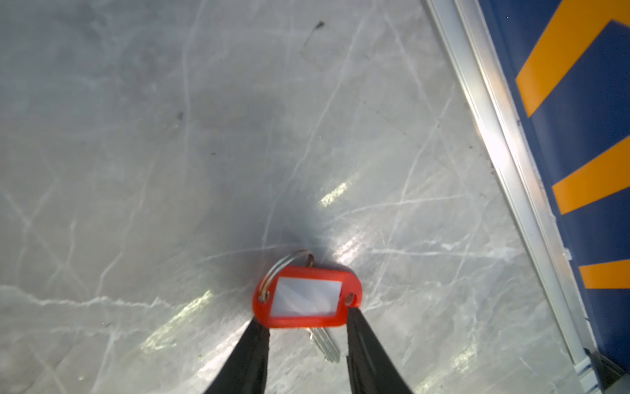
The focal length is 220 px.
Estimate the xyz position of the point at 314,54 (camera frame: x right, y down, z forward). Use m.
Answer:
(0.000, -0.046, 0.076)

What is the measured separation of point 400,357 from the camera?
121 millimetres

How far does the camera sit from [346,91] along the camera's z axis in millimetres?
81

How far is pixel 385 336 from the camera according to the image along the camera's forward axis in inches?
4.52

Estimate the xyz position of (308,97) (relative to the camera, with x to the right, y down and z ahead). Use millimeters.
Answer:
(-3, -33, 79)

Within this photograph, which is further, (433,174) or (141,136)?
(433,174)

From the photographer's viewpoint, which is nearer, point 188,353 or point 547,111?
point 188,353

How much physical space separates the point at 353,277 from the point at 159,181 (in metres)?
0.082

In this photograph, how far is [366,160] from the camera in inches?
3.51

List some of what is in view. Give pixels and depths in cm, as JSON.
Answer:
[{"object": "red key", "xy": [305, 297], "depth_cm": 9.0}]

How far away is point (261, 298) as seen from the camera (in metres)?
0.087

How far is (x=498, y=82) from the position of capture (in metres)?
0.141

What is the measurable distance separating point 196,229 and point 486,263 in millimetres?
135

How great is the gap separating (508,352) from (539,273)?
48 mm

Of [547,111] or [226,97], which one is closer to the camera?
[226,97]

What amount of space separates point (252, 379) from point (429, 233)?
0.087 meters

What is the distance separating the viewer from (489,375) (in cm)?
13.9

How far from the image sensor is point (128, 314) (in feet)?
0.283
